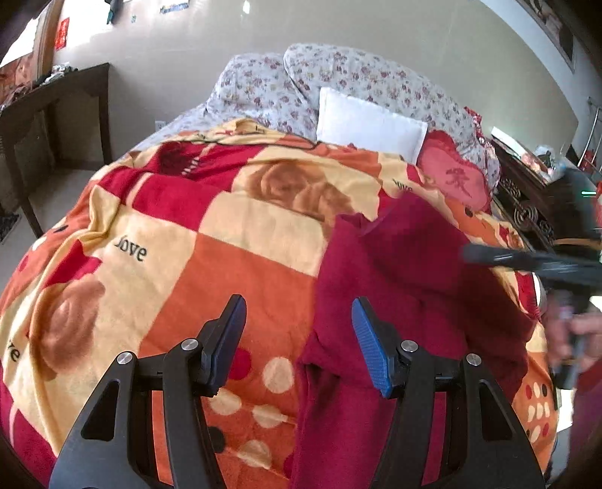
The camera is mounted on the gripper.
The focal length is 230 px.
Measured from the camera, point column 329, row 166 is 39 centimetres away.
Between point column 374, row 274 and point column 262, row 99, the one that comes first in depth is point column 374, row 274.
In camera coordinates, point column 99, row 223 has a depth of 23 centimetres.
The distance between the lens and point column 433, row 369 is 6 centimetres.
Between point column 254, row 170 and point column 107, row 248, the one lying at greater depth is point column 254, row 170.
The distance from point column 262, row 99 to point column 254, row 170 is 55 centimetres.
